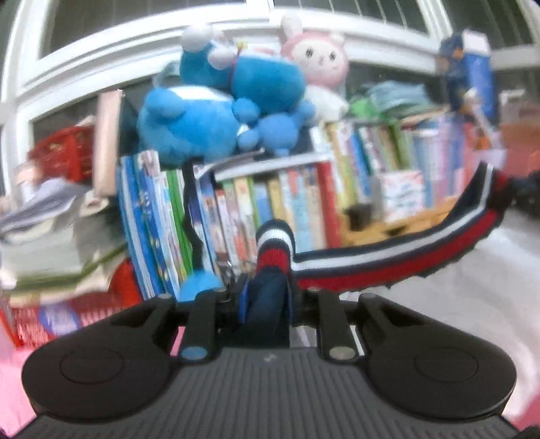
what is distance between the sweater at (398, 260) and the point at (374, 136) Close to 41.8 cm.
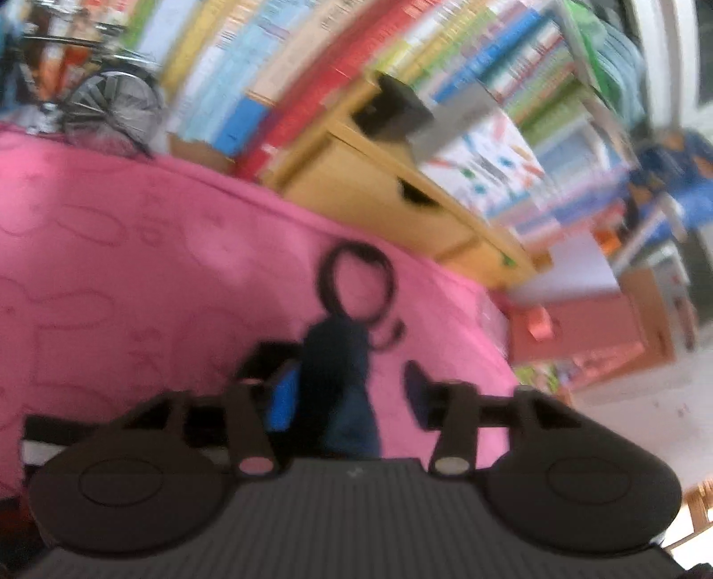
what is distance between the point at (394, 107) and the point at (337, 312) Close to 15.6 cm.
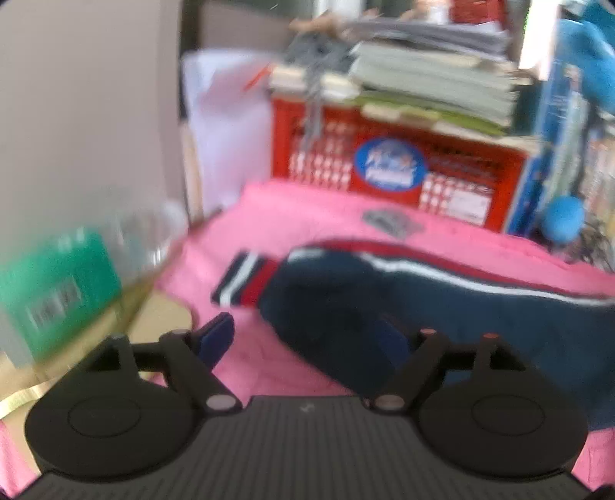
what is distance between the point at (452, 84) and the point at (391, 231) Close to 19.3 cm.
